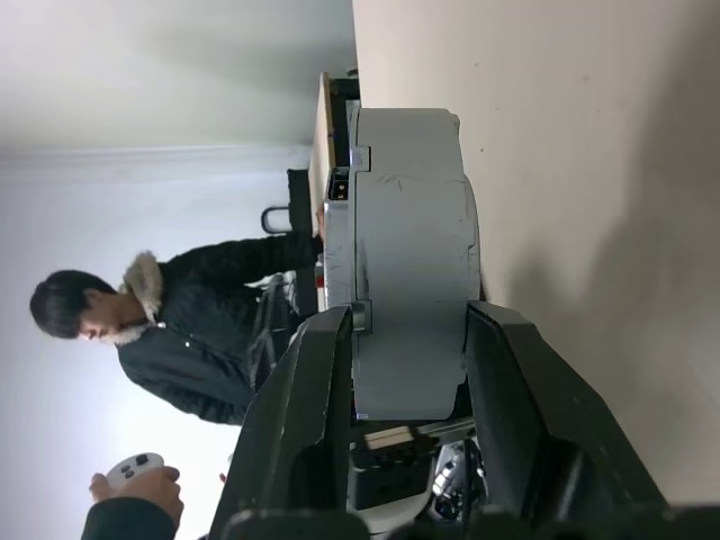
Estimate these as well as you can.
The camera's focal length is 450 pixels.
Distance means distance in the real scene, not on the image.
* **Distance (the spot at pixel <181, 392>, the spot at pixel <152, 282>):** 298 millimeters
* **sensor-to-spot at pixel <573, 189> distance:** 188 millimeters
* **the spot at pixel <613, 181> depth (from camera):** 163 millimeters
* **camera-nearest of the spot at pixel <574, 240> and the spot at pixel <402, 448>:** The spot at pixel <574, 240>
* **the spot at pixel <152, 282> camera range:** 1076 millimeters
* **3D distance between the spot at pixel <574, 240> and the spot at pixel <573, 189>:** 22 millimeters
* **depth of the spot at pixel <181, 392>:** 1145 millimeters
